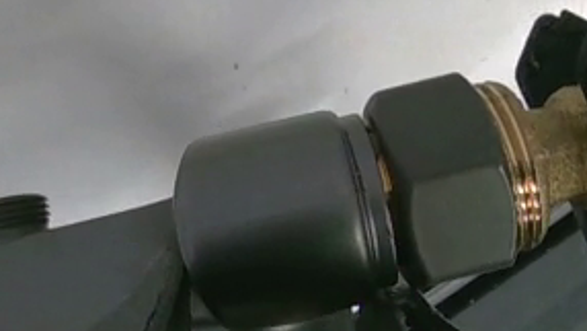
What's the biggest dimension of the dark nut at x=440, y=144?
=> 3.0 cm
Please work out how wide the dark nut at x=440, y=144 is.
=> 1.6 cm
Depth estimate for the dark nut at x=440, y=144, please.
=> 11.8 cm
